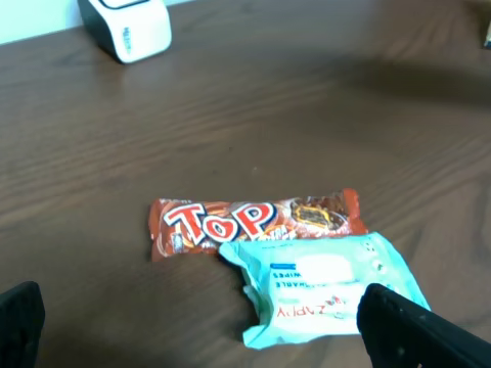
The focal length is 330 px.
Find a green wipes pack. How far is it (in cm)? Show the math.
Location: (309, 276)
Opposite edges: (248, 295), (410, 272)
Size in the image = sqrt((410 - 248)**2 + (295 - 272)**2) = 164 px
Physical size ~ 10.9 cm
Distance from the camera = focal length * physical size / size in the image = 330 * 10.9 / 164 = 21.9 cm
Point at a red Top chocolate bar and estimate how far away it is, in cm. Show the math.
Location: (190, 225)
Opposite edges: (149, 231), (358, 204)
Size in the image = sqrt((358 - 149)**2 + (231 - 204)**2) = 211 px
Physical size ~ 17.2 cm
Distance from the camera = focal length * physical size / size in the image = 330 * 17.2 / 211 = 26.9 cm
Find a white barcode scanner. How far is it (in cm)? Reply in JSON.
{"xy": [127, 24], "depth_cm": 41.1}
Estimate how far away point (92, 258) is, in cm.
25.2
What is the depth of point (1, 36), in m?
0.47
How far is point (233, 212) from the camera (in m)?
0.26
